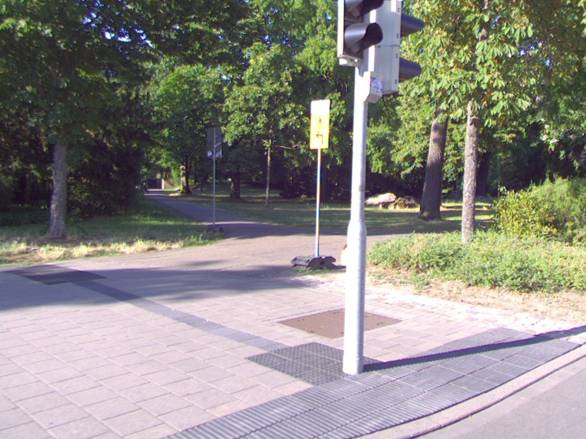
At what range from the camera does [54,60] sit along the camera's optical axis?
12848mm

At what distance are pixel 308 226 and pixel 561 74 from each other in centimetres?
866

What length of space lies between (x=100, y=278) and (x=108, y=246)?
14.0 feet

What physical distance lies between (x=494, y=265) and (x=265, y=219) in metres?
14.5

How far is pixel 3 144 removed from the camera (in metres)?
18.3

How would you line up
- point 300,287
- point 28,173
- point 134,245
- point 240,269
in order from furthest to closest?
point 28,173, point 134,245, point 240,269, point 300,287

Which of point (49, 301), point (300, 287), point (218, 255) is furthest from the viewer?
point (218, 255)

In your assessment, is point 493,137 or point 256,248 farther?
point 493,137

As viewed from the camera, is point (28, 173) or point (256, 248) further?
point (28, 173)

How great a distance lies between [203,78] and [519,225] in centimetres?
2916

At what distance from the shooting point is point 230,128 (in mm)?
33265

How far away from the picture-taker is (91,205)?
2208cm

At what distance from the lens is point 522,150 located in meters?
64.3

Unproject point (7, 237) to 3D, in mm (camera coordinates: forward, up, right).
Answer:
(13509, -402, -6578)

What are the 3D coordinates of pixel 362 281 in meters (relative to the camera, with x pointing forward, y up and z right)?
(9.02, -0.93, 1.09)

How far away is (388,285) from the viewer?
861cm

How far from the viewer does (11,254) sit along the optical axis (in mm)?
11571

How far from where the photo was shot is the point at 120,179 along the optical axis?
21.7 meters

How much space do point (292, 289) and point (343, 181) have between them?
155 feet

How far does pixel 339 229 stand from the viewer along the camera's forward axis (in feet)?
58.5

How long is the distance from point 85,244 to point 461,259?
7879 millimetres

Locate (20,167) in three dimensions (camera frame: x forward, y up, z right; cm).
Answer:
(1861, 160, -868)

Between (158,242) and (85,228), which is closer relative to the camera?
(158,242)
